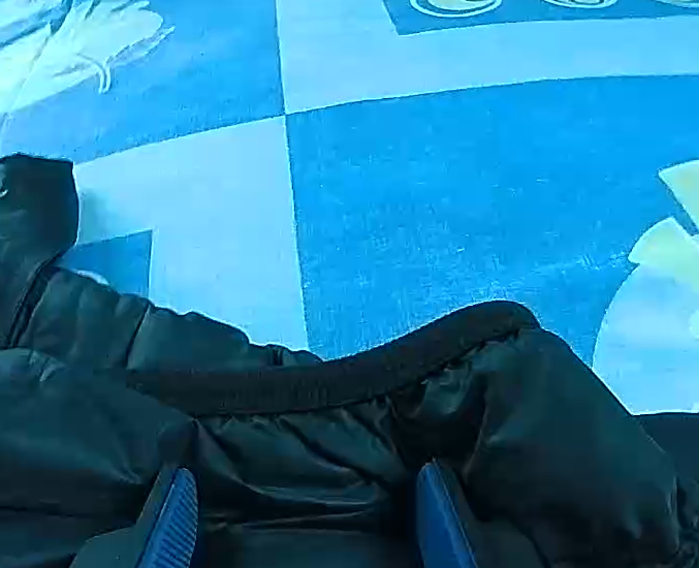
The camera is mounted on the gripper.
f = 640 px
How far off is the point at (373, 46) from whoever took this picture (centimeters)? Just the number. 23.3
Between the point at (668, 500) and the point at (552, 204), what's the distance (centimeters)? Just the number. 8.9
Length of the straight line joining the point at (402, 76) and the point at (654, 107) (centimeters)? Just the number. 8.7
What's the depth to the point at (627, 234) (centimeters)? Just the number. 15.6
